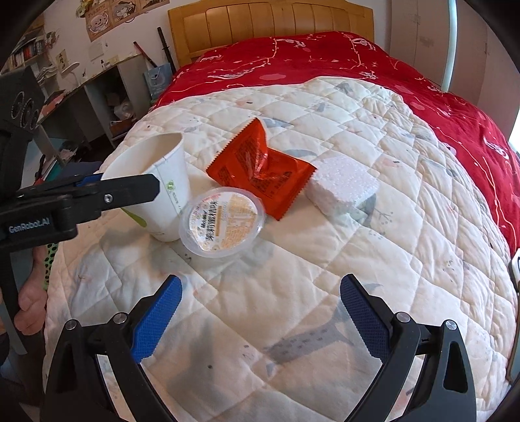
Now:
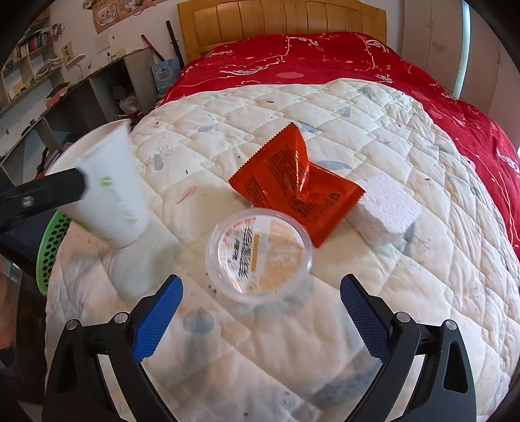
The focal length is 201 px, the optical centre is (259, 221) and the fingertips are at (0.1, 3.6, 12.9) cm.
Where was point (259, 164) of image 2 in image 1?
[229, 154]
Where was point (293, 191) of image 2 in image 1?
[253, 172]
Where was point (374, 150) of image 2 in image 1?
[342, 138]
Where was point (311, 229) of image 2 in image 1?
[267, 202]
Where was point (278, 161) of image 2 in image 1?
[243, 150]
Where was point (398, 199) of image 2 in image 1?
[353, 175]
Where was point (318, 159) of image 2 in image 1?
[285, 148]
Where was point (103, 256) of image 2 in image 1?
[102, 240]
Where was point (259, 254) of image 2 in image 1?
[222, 222]
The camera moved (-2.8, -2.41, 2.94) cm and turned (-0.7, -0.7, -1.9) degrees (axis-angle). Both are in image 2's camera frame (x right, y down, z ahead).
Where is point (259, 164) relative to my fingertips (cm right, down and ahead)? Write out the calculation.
Match in image 1: (229, 154)
Lens distortion: too large to triangulate
Depth ≈ 17.7 cm
Right of the camera = (x - centre x) × depth / focal length = (259 - 259) × 17.7 / 201 = 0.0 cm
Down from the camera = (y - centre y) × depth / focal length = (164 - 221) × 17.7 / 201 = -5.0 cm
Offset = (right, down, depth) - fingertips = (0.0, -5.0, 17.7) - (0.1, 3.6, 12.9) = (-0.1, -8.6, 4.8) cm
Is that point where the fingertips would close? no
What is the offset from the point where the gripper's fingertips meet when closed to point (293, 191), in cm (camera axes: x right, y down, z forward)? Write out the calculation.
Match in image 1: (253, 172)
Lens distortion: small
With the camera's turn undone = (253, 172) rotated by (0.7, 0.7, 1.9) degrees = (257, 169)
Parallax in x = 257 - 293 = -36 px
Pixels from centre = 257 - 259 = -2 px
Depth = (focal length × move right - pixels from centre × move ahead) / parallax = (201 × (-2.8) - (-2) × 2.94) / (-36) = (-562.8 - (-5.88)) / (-36) = -556.92 / (-36) = 15.5 cm
Right of the camera = (x - centre x) × depth / focal length = (293 - 259) × 15.5 / 201 = 2.6 cm
Down from the camera = (y - centre y) × depth / focal length = (191 - 221) × 15.5 / 201 = -2.3 cm
Offset = (right, down, depth) - fingertips = (2.6, -2.3, 15.5) - (0.1, 3.6, 12.9) = (2.5, -5.9, 2.6) cm
Is that point where the fingertips would close? no
